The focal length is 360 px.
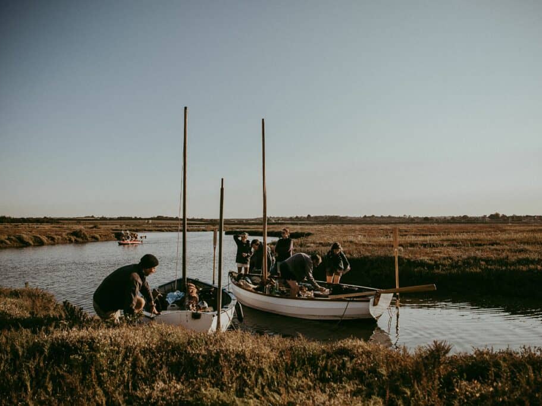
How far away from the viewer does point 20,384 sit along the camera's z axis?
6.07 m

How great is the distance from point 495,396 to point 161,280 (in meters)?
22.8

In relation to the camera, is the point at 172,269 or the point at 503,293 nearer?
the point at 503,293

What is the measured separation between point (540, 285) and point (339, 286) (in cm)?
1074

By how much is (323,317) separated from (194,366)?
8.11 meters

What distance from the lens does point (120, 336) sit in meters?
7.62

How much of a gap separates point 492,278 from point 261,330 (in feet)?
44.2

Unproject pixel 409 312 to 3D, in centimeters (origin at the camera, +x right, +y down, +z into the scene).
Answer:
(605, 479, 1550)

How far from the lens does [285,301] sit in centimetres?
1446

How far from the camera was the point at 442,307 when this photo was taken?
1606 cm

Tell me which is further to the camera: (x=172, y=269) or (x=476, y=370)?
(x=172, y=269)

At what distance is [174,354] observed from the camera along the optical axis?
7264 millimetres

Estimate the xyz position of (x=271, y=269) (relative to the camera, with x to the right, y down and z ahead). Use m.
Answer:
(0.00, 3.49, 18.61)

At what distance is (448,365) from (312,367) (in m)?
2.60

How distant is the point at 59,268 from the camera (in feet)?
100

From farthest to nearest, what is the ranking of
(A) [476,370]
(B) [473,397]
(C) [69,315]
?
1. (C) [69,315]
2. (A) [476,370]
3. (B) [473,397]

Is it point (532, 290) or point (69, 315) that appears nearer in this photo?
point (69, 315)

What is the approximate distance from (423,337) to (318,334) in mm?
3567

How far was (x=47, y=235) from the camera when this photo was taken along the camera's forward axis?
59.8 metres

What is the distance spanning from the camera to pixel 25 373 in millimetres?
6176

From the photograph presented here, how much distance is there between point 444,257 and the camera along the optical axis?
24.2 metres

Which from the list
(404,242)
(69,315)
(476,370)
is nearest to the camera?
(476,370)

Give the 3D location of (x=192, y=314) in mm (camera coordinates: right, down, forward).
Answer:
(-2320, 3300, 10602)
